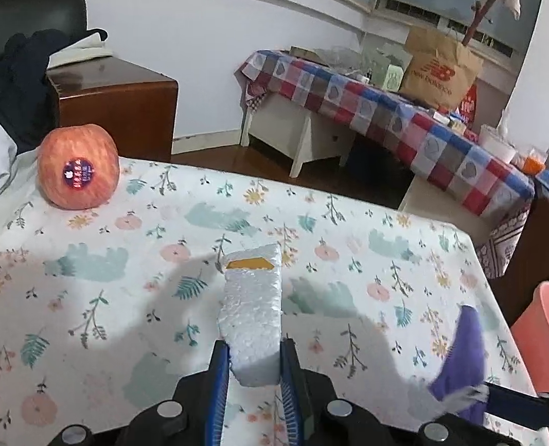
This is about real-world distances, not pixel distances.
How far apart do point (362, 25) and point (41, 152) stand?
205.9 cm

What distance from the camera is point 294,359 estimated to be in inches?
3.99

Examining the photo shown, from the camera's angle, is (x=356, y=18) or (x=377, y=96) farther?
(x=356, y=18)

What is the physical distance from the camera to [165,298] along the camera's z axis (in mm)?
202

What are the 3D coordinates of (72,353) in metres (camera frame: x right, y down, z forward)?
(-0.120, 0.073, 0.149)

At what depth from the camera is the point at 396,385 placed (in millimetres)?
190

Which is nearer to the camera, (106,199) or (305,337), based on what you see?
(305,337)

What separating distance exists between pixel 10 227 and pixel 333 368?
0.28m

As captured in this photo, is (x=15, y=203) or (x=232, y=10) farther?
(x=232, y=10)

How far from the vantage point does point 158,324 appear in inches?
7.26

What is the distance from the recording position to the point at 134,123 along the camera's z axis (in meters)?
0.41

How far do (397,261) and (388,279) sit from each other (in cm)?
3.5

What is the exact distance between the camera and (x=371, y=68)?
4.263 ft

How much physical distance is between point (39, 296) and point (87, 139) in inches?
5.16

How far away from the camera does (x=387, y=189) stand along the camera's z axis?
168.8cm

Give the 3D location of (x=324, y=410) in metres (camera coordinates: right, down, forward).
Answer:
(0.014, 0.048, 0.072)

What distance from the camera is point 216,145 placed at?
1582 mm

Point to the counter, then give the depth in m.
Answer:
[63,313], 0.168 m
